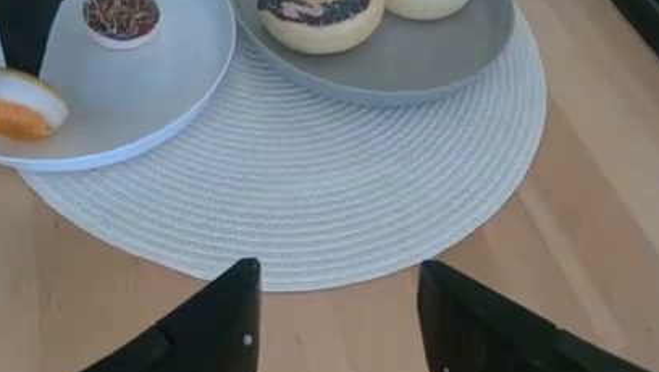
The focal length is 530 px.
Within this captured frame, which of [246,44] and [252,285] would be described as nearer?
[252,285]

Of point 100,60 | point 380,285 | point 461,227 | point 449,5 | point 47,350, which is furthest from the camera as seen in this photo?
point 449,5

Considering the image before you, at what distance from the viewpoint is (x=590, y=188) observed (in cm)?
32.4

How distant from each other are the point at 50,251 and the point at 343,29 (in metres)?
0.210

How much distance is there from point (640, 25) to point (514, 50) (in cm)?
10.6

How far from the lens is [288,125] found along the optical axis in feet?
1.054

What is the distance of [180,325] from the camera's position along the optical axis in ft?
0.241

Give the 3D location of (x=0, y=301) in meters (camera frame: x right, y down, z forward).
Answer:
(-0.160, 0.056, 0.242)

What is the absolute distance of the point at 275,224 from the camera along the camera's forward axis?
0.284 meters

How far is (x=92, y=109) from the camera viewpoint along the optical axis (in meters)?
0.303

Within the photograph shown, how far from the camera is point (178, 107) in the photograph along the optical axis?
30.3 cm

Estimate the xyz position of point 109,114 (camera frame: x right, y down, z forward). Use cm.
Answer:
(-13.0, -4.2, 30.2)

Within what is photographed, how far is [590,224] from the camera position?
310mm

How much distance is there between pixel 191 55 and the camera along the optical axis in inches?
13.03

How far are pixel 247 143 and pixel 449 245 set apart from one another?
0.129 metres

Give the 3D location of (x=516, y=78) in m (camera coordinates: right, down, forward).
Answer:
(0.125, -0.072, 0.366)

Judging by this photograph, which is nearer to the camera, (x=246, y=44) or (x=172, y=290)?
(x=172, y=290)

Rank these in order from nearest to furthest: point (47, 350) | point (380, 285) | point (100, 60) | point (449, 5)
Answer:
point (47, 350), point (380, 285), point (100, 60), point (449, 5)

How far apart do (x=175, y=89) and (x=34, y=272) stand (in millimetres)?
131

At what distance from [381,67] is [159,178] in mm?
157

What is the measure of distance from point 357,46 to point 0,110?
0.706 ft

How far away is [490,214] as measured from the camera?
30.5cm

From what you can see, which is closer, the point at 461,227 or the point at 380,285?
the point at 380,285
